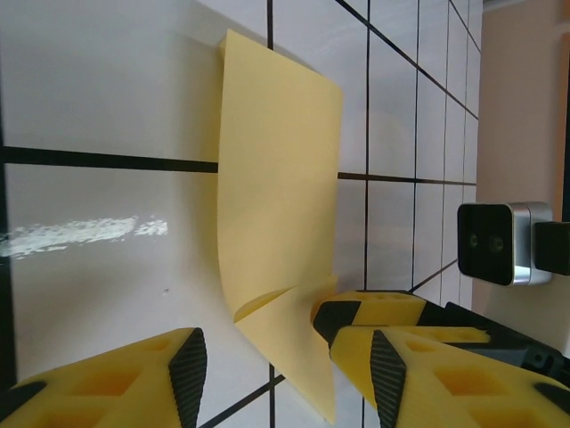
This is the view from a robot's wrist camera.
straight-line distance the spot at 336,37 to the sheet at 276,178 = 10 cm
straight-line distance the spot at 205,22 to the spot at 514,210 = 16 cm
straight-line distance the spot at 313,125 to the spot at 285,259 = 7 cm
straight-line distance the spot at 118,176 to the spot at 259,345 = 9 cm
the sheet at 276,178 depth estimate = 16 cm
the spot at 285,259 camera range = 17 cm
